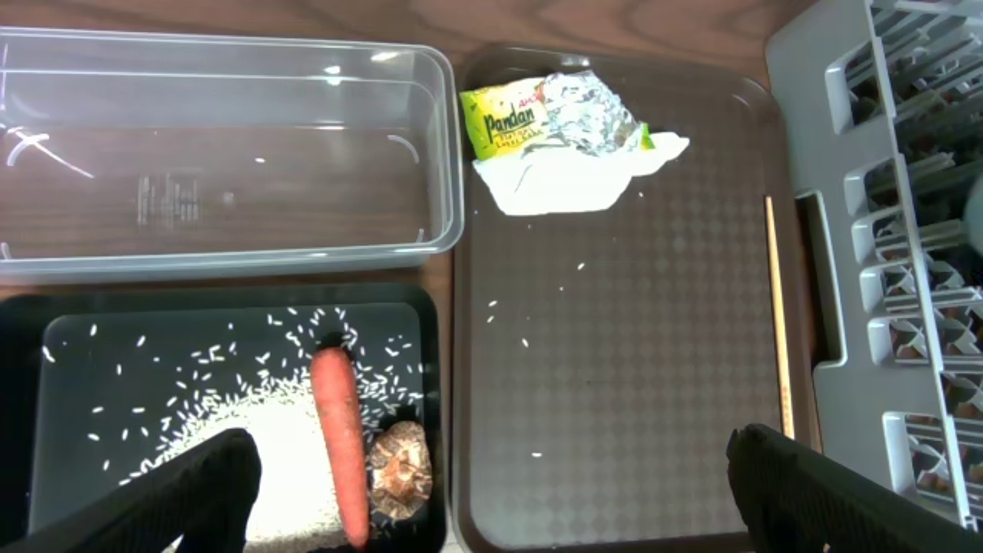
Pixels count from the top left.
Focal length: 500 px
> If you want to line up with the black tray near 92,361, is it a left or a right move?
left
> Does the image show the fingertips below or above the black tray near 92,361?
below
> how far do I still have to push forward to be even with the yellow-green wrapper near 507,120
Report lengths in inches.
about 13.6 inches
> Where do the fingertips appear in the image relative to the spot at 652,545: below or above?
above
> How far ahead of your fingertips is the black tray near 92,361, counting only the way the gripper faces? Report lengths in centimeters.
about 19.8 centimeters
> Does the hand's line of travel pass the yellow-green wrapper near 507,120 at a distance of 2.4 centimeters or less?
yep
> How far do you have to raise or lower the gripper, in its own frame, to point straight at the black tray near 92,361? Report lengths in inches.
down: 4.8 inches
